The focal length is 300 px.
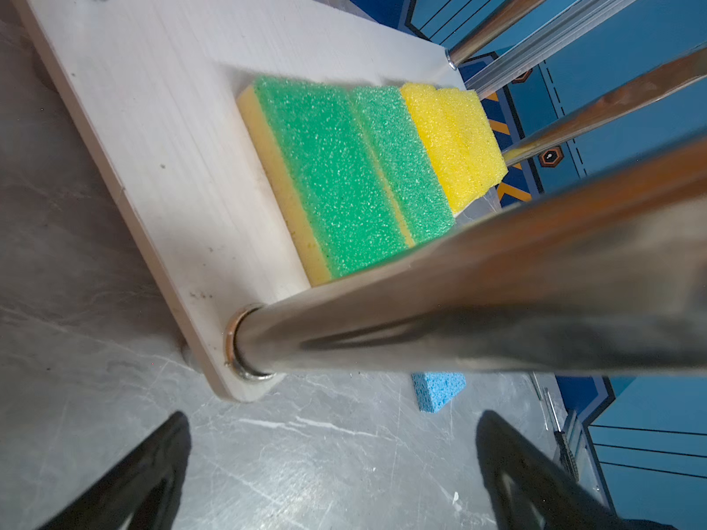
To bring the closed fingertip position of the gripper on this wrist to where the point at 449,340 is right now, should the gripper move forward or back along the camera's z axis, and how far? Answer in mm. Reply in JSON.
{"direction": "back", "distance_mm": 32}

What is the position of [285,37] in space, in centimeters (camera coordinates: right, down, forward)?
(-4.5, -13.8, 18.8)

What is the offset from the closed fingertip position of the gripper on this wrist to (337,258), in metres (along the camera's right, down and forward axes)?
(-0.002, -0.052, 0.053)

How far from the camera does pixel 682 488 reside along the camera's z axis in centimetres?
60.9

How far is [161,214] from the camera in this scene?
0.11m

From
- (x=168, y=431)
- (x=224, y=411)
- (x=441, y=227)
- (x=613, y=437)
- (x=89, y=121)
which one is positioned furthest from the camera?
(x=613, y=437)

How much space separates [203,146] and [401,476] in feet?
0.91

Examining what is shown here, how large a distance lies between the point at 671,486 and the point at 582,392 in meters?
0.19

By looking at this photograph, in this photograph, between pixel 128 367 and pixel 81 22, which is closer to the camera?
pixel 81 22

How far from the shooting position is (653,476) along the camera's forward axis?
0.63 metres

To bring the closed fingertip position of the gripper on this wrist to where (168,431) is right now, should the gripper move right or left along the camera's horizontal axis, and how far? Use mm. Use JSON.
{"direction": "left", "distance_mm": 44}

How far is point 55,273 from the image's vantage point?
13.0 centimetres

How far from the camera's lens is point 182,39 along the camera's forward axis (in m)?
0.13

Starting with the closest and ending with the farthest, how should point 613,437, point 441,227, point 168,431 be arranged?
point 168,431, point 441,227, point 613,437

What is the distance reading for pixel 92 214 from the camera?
0.476 ft

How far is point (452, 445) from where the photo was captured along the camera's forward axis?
32.7cm

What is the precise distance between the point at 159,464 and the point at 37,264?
0.12 meters

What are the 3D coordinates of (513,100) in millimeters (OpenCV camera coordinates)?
(370, -360, 712)

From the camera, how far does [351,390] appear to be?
243mm

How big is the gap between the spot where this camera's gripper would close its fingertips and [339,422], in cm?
14.6

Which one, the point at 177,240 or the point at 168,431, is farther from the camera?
the point at 177,240

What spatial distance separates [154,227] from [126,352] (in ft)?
0.25

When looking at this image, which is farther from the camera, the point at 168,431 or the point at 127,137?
the point at 127,137

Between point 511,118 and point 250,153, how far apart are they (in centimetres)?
75.8

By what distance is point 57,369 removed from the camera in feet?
0.41

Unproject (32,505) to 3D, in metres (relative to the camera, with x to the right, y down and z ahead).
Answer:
(-0.127, 0.089, 0.111)
